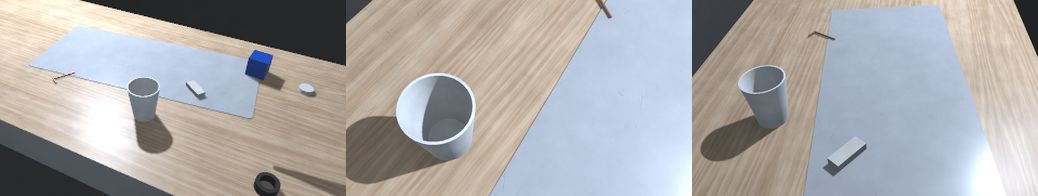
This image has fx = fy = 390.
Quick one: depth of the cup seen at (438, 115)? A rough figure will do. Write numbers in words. forty-five centimetres
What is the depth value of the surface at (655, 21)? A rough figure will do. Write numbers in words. fifty-three centimetres
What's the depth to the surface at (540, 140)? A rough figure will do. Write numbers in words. forty-five centimetres
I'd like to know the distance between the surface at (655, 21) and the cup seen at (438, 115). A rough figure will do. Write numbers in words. thirty-one centimetres
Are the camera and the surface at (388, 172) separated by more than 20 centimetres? yes
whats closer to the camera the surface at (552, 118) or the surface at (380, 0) the surface at (552, 118)
